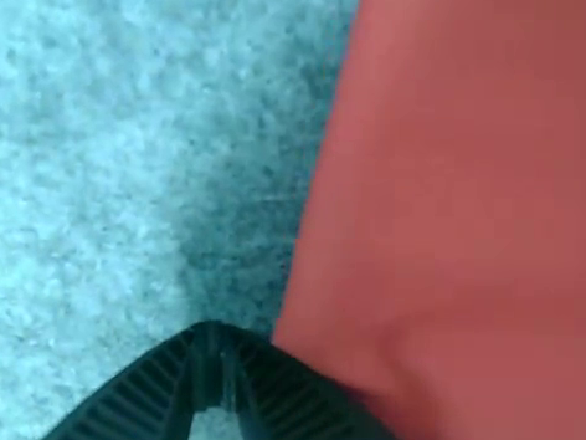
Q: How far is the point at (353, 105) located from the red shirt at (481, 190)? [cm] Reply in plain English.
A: The distance separating the point at (353, 105) and the red shirt at (481, 190) is roughly 2.5cm.
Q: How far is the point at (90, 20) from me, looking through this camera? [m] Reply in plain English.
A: The distance from the camera to the point at (90, 20) is 0.086m.
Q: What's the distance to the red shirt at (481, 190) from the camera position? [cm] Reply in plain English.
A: From the lens, the red shirt at (481, 190) is about 9.3cm away.
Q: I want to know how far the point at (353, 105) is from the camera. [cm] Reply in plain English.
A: From the lens, the point at (353, 105) is about 8.7cm away.
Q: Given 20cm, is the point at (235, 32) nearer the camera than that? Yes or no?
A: Yes.
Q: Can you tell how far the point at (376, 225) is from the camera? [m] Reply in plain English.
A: Looking through the camera, the point at (376, 225) is about 0.096m away.
